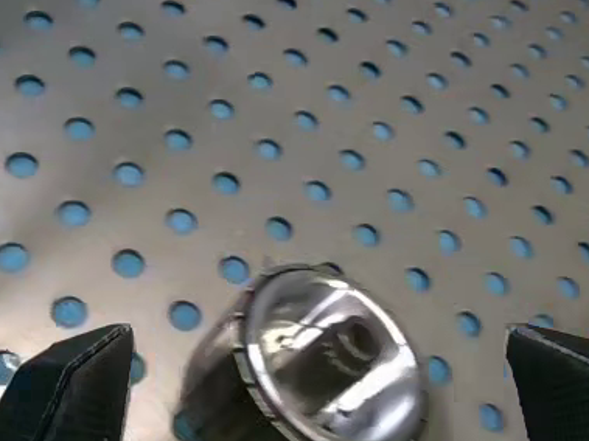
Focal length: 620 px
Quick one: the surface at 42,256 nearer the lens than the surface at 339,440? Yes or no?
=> no
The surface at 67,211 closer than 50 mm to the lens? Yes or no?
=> no
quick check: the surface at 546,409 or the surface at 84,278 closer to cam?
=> Closer: the surface at 546,409
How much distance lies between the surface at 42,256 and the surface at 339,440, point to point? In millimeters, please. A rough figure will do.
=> Close to 71 mm.
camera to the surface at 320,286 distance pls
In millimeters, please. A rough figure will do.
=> 108 mm or so.
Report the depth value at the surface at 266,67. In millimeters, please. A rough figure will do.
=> It's 175 mm away.
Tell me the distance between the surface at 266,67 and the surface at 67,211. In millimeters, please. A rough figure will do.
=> I'd say 73 mm.
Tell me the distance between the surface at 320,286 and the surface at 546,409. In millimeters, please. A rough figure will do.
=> 41 mm or so.
